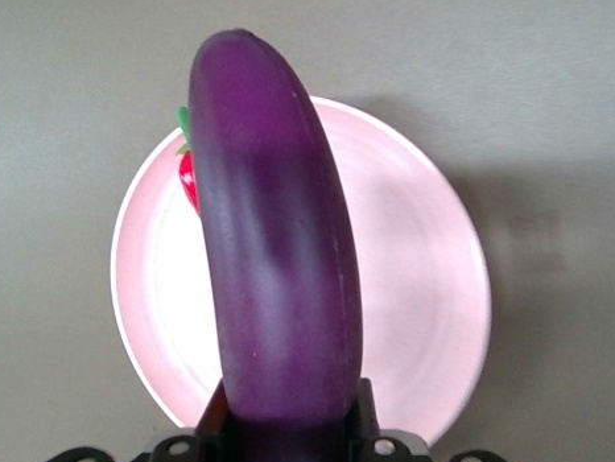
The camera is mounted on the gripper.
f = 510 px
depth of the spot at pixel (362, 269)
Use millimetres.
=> 255 millimetres
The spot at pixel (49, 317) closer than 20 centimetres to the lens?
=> no
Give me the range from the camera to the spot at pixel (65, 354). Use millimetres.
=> 340 millimetres
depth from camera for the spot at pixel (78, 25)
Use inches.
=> 11.6 inches
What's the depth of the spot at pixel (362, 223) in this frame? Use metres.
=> 0.251 metres
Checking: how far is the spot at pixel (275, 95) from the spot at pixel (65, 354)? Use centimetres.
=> 29.2 centimetres
